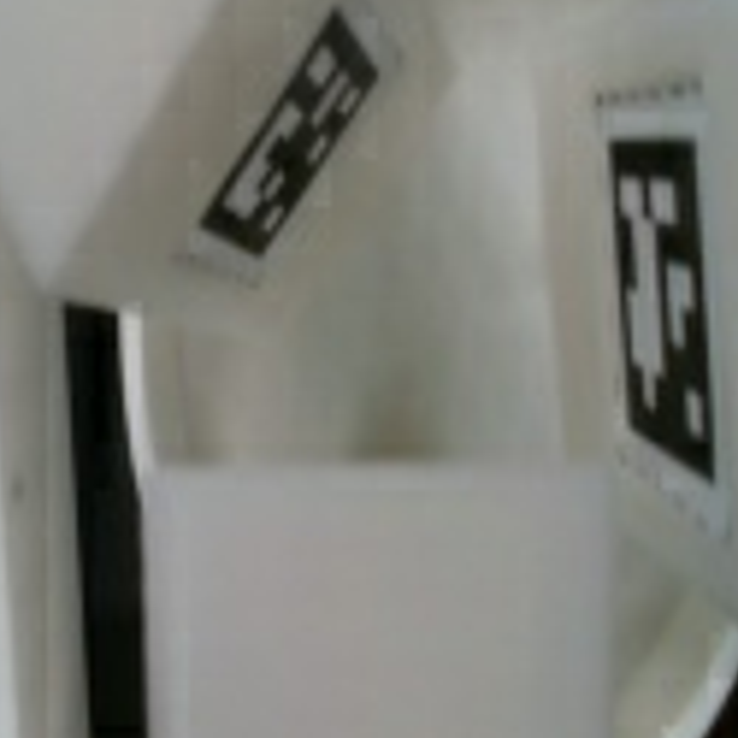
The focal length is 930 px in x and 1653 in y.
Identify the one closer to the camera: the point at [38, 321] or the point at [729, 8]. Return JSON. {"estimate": "point at [729, 8]"}
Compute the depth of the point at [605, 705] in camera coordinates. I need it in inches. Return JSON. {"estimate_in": 2.8}
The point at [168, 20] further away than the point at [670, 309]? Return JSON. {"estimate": false}
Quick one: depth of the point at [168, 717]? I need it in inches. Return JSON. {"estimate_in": 2.8}
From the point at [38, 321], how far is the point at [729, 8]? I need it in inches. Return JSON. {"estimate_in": 4.7}
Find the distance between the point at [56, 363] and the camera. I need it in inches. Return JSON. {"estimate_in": 6.7}
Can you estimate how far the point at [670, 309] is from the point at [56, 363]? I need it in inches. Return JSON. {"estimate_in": 4.4}
